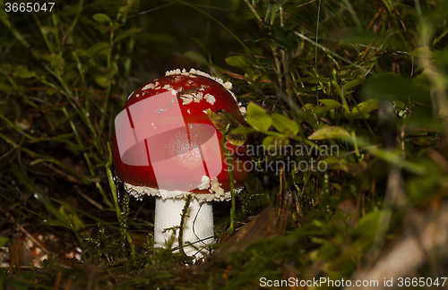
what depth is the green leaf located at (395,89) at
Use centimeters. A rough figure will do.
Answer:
Looks like 17 centimeters.
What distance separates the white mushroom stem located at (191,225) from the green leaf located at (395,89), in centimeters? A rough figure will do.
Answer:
Estimated: 16 centimeters.
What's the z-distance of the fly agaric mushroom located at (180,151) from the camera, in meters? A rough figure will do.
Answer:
It's roughly 0.25 meters from the lens.
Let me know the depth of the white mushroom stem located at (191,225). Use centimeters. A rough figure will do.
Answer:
The camera is 28 centimeters from the white mushroom stem located at (191,225).
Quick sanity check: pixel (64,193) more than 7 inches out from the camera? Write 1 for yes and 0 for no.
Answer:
1
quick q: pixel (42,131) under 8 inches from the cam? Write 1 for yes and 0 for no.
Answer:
0
